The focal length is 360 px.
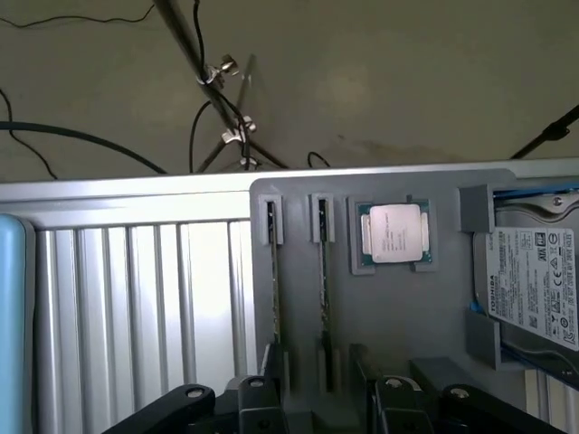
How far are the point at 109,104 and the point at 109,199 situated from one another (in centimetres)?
101.5

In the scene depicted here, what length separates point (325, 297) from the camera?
0.867ft

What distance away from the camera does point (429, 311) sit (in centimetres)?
27.3

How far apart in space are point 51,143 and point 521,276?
1.294m

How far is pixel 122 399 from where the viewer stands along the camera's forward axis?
0.886ft

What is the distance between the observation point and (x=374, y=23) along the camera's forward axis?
115.0 cm

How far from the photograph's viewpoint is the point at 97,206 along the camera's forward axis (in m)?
0.272

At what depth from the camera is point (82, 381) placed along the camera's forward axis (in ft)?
0.886

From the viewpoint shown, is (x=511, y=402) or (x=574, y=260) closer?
(x=574, y=260)

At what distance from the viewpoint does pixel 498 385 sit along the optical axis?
0.898ft

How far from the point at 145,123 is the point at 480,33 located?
3.724 feet

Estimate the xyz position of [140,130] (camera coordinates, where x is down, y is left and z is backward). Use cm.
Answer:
(-28.7, 46.9, -112.2)

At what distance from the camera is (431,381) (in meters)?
0.240

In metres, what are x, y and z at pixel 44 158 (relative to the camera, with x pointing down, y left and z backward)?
(-0.196, 0.766, -1.107)

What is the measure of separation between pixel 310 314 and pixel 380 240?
0.076 metres

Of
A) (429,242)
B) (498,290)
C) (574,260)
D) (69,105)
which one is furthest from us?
(69,105)

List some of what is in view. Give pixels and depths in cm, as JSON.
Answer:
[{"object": "grey tray", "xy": [406, 312], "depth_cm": 27.2}, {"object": "ram", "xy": [324, 271], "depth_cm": 26.3}]

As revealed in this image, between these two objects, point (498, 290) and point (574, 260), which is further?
point (498, 290)
